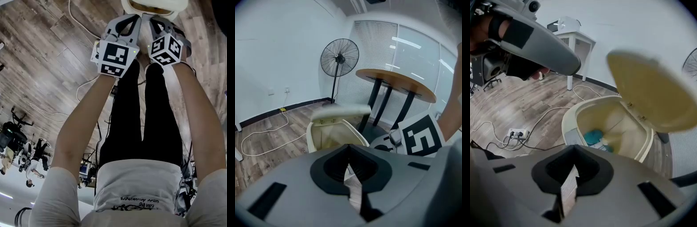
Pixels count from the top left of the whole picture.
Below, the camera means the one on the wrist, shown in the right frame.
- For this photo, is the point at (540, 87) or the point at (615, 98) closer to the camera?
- The point at (615, 98).
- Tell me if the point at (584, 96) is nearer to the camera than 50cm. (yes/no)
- No.
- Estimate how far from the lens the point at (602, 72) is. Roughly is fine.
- 114cm.
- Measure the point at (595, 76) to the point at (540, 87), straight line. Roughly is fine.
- 108cm.
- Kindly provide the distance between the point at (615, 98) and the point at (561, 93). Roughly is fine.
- 85cm.
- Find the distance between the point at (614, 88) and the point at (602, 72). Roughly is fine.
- 38cm.
